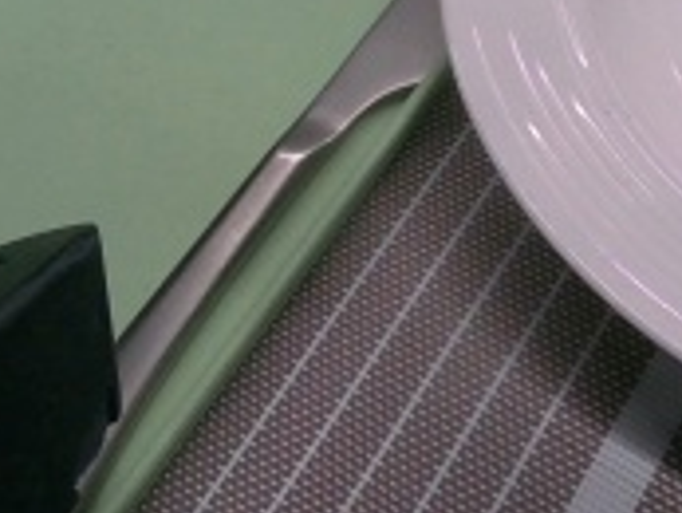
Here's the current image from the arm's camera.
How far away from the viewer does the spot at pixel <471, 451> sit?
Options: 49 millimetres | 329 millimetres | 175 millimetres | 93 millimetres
175 millimetres
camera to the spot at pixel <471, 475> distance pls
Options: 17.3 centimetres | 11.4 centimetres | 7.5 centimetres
17.3 centimetres
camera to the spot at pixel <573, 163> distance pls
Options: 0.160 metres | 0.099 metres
0.160 metres
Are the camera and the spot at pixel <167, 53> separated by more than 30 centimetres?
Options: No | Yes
No
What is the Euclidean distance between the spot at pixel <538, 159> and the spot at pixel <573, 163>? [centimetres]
0.7 centimetres.
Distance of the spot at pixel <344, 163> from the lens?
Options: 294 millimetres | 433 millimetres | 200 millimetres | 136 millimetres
200 millimetres
